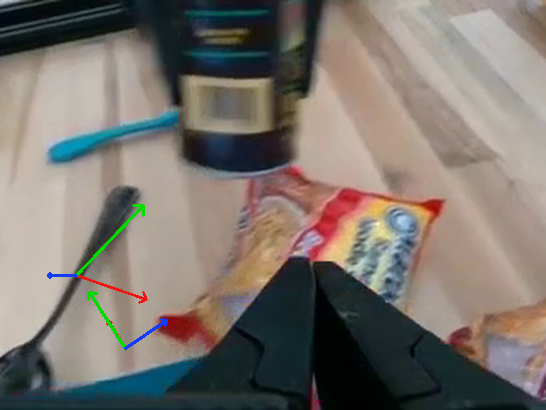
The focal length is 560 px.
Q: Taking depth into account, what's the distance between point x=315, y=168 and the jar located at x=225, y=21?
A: Around 225 mm, point to point.
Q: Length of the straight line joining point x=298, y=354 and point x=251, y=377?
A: Roughly 8 mm in a straight line.
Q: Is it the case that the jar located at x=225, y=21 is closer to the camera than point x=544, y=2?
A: Yes
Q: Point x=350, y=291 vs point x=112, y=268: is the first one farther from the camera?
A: No
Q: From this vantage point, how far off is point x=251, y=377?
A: Maybe 63 mm.
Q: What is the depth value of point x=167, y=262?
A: Depth: 357 mm.
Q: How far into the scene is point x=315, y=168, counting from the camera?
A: Point x=315, y=168 sits about 403 mm away.
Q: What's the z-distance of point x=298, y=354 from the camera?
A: Its depth is about 68 mm.
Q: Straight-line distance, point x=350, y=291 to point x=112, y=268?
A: Best guess: 292 mm.
